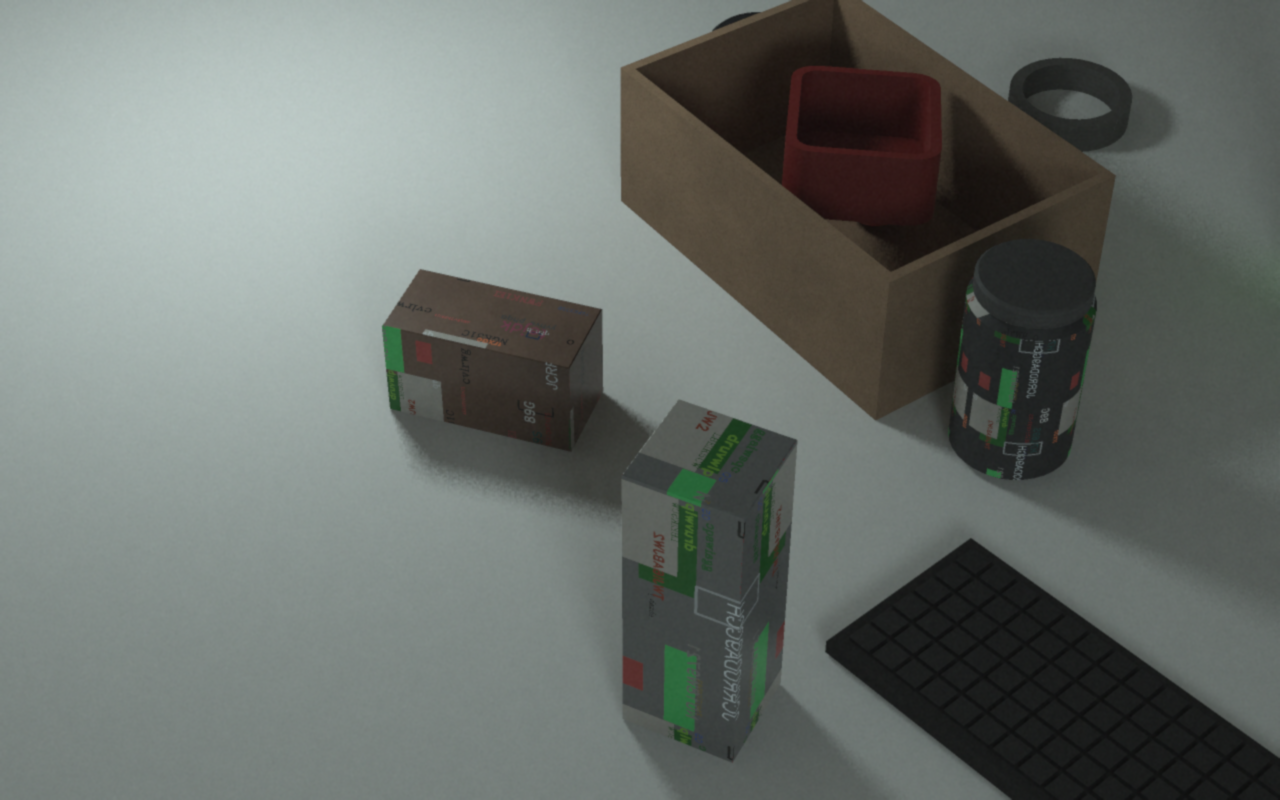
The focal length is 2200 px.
1. Say the depth of the jar seen at <1022, 359>. I need it in meters.
1.37 m.
2. Compared with the bin seen at <869, 125>, is the keyboard seen at <1043, 693> closer to the camera? (Y/N)
Y
3. As seen in the photo, which lies farther from the camera: the surface at <1116, 107> or the surface at <40, 434>?
The surface at <1116, 107> is more distant.
4. Between the surface at <1107, 690> and the surface at <933, 116>, which is at greater depth?
The surface at <933, 116> is farther.
5. Determine whether the surface at <1194, 342> is located at a distance greater than 0.8 m from the camera. (Y/N)
Y
6. Guess how far the surface at <931, 578> is from the lens. I need it in meters.
I'd say 1.35 m.
7. The surface at <749, 277> is how far from the camera, in meters?
Looks like 1.55 m.
